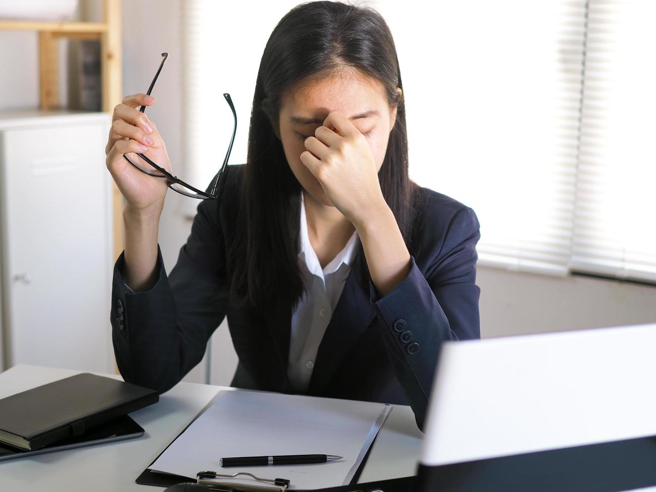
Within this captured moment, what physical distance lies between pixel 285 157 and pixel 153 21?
1.78m

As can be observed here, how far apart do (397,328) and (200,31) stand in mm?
2110

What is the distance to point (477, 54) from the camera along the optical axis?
91.0 inches

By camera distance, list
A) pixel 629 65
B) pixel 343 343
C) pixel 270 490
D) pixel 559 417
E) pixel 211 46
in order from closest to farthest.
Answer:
1. pixel 559 417
2. pixel 270 490
3. pixel 343 343
4. pixel 629 65
5. pixel 211 46

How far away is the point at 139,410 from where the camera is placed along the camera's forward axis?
1.13 meters

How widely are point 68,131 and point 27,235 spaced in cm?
40

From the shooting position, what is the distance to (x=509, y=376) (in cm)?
55

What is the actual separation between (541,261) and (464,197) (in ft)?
1.11

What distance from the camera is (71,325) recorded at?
265 centimetres

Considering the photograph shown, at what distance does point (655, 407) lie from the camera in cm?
60

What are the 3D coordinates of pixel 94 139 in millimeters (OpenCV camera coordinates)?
(-864, -393, 2620)

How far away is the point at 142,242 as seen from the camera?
1.19 m

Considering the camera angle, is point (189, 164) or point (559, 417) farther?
point (189, 164)

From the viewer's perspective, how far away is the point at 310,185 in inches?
49.1

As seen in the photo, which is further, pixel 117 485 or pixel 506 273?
pixel 506 273

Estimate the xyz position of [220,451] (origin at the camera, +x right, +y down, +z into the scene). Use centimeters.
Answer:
(-15, 28, 97)

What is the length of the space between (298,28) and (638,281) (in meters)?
1.46

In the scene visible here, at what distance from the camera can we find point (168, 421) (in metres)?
1.09

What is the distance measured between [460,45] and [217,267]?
131 centimetres

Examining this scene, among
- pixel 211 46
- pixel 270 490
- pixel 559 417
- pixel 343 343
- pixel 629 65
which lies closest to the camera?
pixel 559 417

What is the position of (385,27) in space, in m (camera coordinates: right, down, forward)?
(0.11, -0.40, 1.30)

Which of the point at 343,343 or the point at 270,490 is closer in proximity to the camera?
the point at 270,490

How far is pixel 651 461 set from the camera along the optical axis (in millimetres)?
621
